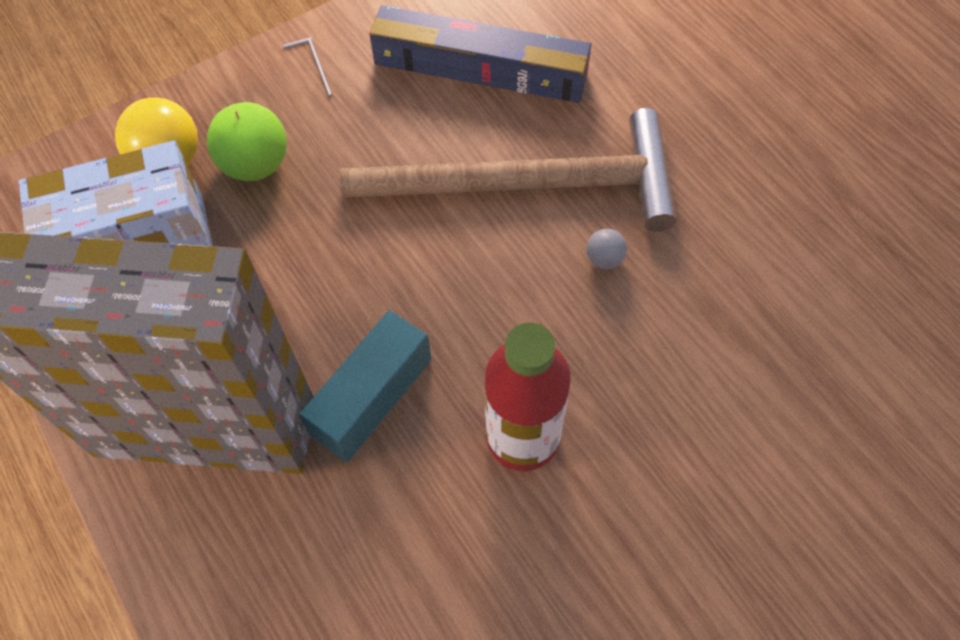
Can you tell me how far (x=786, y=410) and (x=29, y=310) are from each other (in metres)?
0.523

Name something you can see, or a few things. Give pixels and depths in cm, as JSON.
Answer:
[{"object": "box", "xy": [151, 351], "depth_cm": 50.0}]

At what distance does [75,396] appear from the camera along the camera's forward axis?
57.5 centimetres

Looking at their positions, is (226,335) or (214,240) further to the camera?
(214,240)

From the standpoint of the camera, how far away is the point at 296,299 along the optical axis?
75.0cm

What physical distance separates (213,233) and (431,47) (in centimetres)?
25.4

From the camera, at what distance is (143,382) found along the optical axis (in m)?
0.543

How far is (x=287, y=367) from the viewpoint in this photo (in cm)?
61.8

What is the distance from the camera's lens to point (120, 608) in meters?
1.522

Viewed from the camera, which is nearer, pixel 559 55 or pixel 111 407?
pixel 111 407

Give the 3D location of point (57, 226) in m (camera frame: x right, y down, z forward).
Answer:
(-0.319, -0.071, 0.694)

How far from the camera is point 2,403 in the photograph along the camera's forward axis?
1693mm

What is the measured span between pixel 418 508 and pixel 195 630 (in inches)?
6.82

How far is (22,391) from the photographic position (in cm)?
57.6

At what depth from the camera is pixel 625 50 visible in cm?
86.6

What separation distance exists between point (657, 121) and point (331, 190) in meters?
0.290

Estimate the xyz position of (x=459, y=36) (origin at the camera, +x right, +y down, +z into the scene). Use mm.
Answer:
(-18, -254, 823)

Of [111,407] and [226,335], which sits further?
[111,407]
